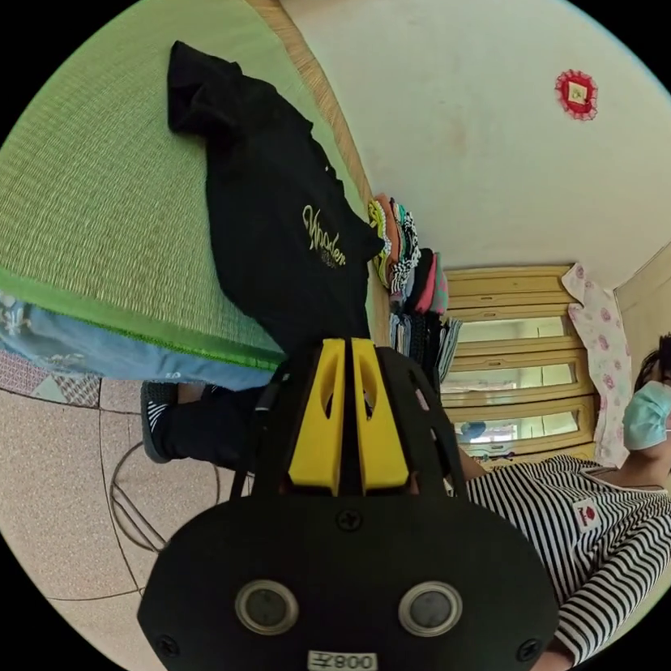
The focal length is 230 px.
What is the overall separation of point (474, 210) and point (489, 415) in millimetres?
1332

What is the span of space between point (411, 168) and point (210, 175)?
1.032m

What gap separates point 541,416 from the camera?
45.04 inches

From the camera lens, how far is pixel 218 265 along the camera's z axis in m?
0.207

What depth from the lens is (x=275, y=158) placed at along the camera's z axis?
0.285 meters

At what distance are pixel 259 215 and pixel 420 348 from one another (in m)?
1.054

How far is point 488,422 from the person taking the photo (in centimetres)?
130.5

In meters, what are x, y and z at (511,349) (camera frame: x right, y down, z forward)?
(1.266, 0.085, 1.342)

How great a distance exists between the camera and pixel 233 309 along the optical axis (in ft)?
0.737

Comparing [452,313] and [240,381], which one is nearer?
[240,381]

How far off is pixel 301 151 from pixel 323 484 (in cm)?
51.4

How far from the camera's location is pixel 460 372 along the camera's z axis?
57.66 inches

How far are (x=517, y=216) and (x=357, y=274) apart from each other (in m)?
1.225

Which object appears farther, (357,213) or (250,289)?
(357,213)

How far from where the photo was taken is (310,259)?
0.399 meters

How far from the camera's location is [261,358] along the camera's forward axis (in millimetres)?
258

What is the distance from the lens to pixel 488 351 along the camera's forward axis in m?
1.406

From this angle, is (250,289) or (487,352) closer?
(250,289)

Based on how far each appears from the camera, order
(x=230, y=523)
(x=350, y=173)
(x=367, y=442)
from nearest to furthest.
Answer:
(x=230, y=523) → (x=367, y=442) → (x=350, y=173)

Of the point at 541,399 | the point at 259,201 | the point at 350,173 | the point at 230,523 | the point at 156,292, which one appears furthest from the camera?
the point at 541,399

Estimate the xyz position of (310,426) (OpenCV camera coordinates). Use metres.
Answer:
(-0.009, 0.031, 0.075)

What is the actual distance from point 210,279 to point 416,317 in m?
1.171

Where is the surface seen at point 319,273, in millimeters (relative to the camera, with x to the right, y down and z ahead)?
(-31, -118, 429)
